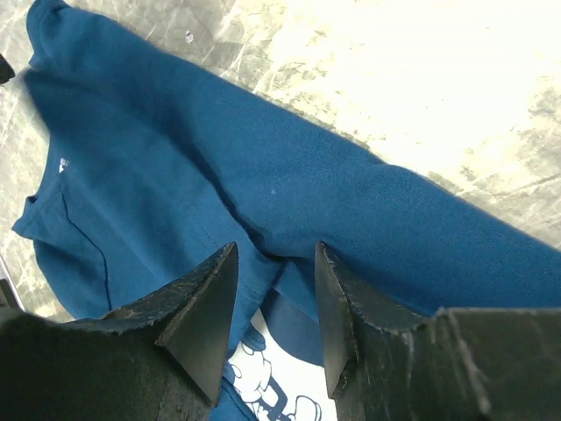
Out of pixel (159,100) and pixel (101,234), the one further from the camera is pixel (101,234).
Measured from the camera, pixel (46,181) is 324 mm away.
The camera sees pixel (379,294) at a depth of 91 mm.
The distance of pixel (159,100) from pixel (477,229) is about 173 mm.
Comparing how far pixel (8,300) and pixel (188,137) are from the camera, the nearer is pixel (188,137).
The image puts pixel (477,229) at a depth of 112 mm.
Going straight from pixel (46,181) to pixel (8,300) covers 258 mm.
